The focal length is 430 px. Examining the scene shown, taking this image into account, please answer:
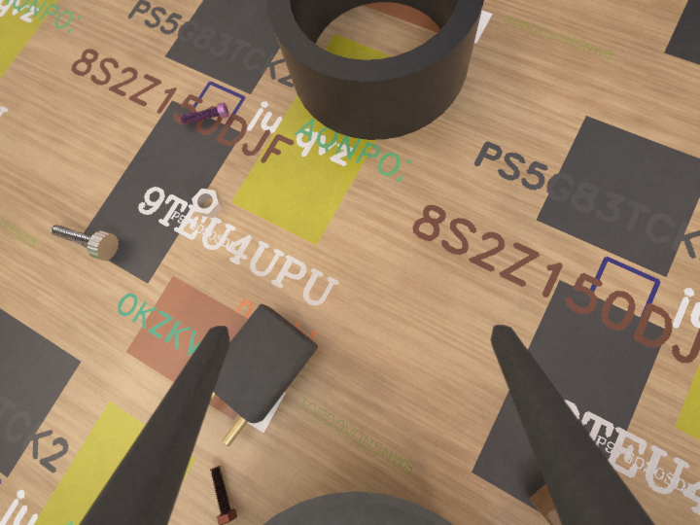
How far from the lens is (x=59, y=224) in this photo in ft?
0.77

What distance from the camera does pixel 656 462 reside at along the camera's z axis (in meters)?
0.18

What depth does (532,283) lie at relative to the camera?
200 mm

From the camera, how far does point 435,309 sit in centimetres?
20.2

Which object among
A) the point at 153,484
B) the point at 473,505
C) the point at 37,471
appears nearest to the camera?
the point at 153,484

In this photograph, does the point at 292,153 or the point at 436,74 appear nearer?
the point at 436,74

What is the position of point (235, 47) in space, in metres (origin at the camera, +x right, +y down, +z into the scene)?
(-0.066, -0.125, 0.249)

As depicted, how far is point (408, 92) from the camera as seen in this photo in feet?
0.62

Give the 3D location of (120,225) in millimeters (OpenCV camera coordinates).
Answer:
(-123, -20, 231)

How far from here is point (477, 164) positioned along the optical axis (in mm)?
217

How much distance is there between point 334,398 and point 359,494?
0.162ft

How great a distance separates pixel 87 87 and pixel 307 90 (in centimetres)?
14.4

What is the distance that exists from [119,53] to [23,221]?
0.367ft

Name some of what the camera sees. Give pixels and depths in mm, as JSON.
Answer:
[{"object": "nut", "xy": [202, 198], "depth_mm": 225}, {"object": "charger", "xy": [261, 367], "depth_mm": 184}, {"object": "bolt", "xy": [222, 498], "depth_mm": 187}]

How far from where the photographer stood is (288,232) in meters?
0.22

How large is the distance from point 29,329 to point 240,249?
0.12m

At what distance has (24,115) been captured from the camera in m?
0.25

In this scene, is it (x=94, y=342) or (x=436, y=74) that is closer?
(x=436, y=74)
